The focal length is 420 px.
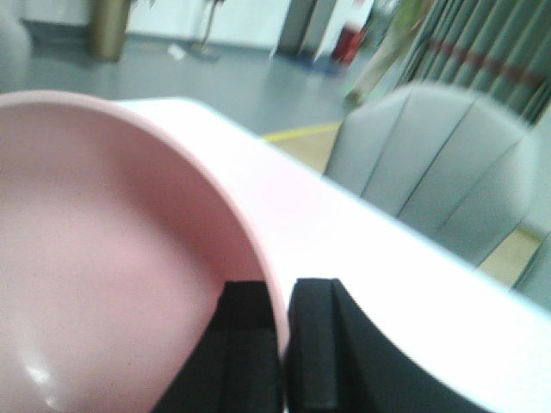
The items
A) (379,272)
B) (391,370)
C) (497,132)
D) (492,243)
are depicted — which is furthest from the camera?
(497,132)

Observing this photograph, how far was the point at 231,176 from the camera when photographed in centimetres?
65.0

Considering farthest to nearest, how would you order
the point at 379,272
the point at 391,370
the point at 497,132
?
the point at 497,132
the point at 379,272
the point at 391,370

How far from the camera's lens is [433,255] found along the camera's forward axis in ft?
2.097

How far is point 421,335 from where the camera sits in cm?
48.4

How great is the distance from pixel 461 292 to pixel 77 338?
21.28 inches

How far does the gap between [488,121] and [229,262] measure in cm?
107.1

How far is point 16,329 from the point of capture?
6.05 inches

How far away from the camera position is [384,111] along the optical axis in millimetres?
1097

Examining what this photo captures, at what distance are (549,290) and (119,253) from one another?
0.966 m

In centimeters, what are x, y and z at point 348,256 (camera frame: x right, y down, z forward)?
(10.1, 8.1, 56.9)

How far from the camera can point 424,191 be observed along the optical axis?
1.127 metres

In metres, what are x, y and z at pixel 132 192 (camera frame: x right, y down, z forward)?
(-0.049, -0.001, 0.149)

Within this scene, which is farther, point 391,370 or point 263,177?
point 263,177

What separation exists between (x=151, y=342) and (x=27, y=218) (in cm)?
6.3

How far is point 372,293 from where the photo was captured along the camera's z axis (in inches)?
20.43

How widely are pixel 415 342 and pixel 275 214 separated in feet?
0.796

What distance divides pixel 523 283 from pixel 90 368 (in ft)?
3.083

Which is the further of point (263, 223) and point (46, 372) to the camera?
point (263, 223)

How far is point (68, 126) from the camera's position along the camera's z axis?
0.120 metres

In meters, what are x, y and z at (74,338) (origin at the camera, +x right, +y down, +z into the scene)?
(-0.074, 0.053, 0.160)

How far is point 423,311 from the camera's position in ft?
1.715

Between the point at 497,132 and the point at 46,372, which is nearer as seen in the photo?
the point at 46,372
